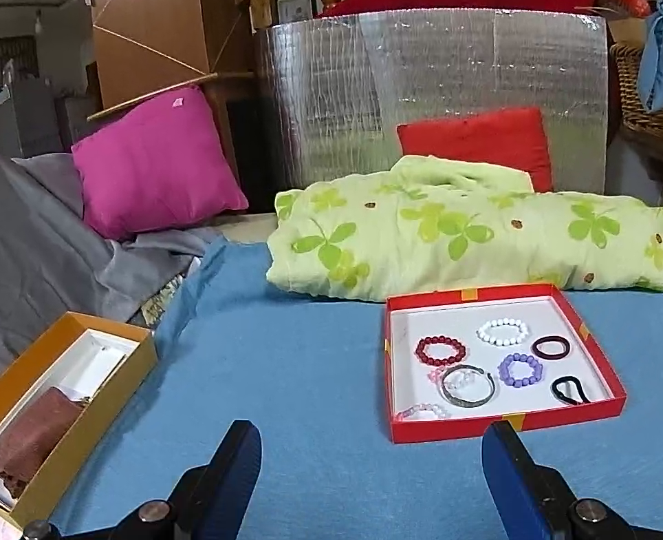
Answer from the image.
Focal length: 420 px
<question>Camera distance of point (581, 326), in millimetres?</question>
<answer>486 millimetres</answer>
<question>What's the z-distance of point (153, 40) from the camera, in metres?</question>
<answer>0.97 metres</answer>
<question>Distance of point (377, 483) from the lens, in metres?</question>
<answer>0.36 metres</answer>
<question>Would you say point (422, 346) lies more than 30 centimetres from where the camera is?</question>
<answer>yes</answer>
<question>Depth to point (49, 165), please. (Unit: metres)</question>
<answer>0.92 metres</answer>
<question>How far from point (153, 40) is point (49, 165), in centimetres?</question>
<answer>43 centimetres</answer>
